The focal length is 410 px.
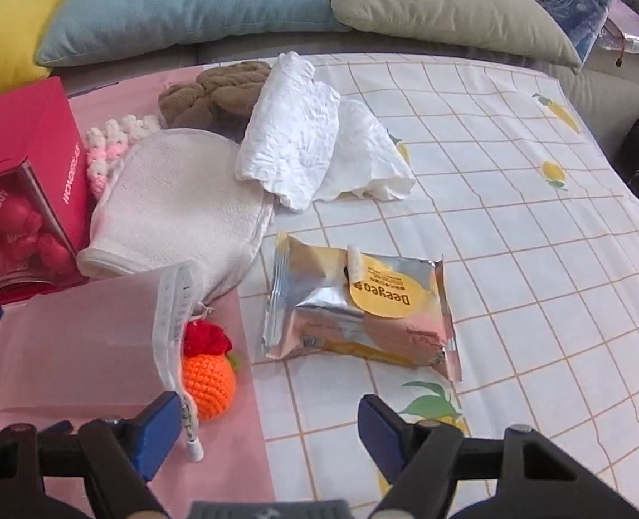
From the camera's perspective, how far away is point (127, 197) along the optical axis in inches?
11.24

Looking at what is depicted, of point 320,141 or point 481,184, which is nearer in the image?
point 320,141

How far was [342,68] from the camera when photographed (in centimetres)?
46.0

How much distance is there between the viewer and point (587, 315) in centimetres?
28.2

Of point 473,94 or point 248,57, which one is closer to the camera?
point 473,94

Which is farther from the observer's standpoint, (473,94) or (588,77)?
(588,77)

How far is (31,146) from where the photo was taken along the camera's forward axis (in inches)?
7.57

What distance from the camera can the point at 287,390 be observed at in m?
0.235

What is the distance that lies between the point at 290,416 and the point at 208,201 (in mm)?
162

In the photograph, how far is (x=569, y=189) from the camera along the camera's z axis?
37.6cm

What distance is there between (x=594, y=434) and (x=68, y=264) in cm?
38.3

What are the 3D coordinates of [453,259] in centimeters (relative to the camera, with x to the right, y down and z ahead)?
(10.1, -0.1, 30.4)

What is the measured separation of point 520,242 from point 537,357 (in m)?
0.105

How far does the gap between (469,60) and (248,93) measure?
382 millimetres

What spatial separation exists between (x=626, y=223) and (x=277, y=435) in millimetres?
408

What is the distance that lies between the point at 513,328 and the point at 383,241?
0.115m

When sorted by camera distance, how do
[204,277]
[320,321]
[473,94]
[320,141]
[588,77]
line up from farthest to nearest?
[588,77] > [473,94] > [320,141] > [204,277] > [320,321]

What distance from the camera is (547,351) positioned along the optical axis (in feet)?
0.857

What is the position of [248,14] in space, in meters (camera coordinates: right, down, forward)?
(-0.084, -0.333, 0.487)

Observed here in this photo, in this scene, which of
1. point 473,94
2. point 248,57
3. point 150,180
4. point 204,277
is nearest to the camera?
point 204,277

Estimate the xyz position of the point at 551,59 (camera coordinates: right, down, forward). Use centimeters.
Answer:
(40.4, -34.8, 57.5)

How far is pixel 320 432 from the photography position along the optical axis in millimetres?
220

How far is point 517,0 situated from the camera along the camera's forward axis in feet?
1.767
